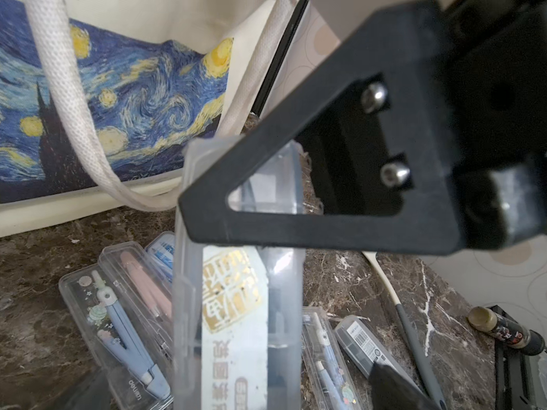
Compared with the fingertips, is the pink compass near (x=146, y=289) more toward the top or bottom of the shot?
top
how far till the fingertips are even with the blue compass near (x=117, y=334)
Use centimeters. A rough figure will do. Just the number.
10
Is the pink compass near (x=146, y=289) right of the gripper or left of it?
left
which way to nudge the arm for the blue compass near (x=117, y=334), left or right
left
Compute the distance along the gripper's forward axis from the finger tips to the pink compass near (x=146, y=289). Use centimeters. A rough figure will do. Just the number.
14
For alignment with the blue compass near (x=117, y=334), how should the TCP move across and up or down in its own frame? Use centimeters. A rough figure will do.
10 left / 9 down
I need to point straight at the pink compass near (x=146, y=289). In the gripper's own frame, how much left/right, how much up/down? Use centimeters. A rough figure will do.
9 left / 7 down
